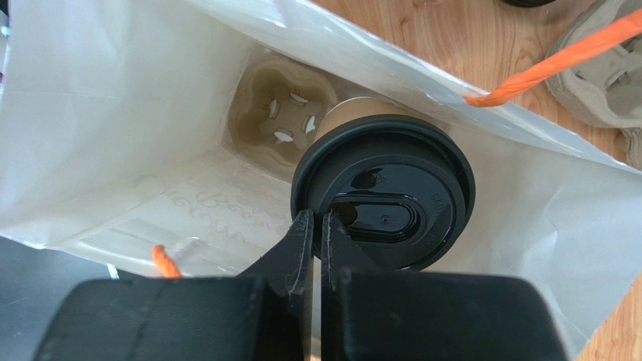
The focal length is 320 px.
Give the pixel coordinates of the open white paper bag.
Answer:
[113,90]

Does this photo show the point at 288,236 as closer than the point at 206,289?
No

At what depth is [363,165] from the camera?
13.0 centimetres

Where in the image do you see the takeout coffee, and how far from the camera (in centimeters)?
(384,188), 13.7 centimeters

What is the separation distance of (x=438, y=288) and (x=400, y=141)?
0.108m

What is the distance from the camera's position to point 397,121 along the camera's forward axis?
0.134 m

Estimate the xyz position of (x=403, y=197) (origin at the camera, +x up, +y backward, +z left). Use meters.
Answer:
(-0.008, -0.139, -0.037)

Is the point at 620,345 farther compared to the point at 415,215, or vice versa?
the point at 620,345

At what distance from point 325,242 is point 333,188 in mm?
36

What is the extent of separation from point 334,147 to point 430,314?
112mm

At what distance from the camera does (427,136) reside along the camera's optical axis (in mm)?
138

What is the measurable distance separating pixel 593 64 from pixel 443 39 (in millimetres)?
141

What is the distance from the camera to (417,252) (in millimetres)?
152

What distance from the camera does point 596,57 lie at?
12.07 inches

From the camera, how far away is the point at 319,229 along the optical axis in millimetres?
130

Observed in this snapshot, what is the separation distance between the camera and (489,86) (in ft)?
1.124

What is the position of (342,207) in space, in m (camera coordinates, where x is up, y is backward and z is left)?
(-0.013, -0.143, -0.011)

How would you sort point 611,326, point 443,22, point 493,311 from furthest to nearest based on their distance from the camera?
1. point 611,326
2. point 443,22
3. point 493,311

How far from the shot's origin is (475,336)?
30 mm

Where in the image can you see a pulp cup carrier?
(273, 106)
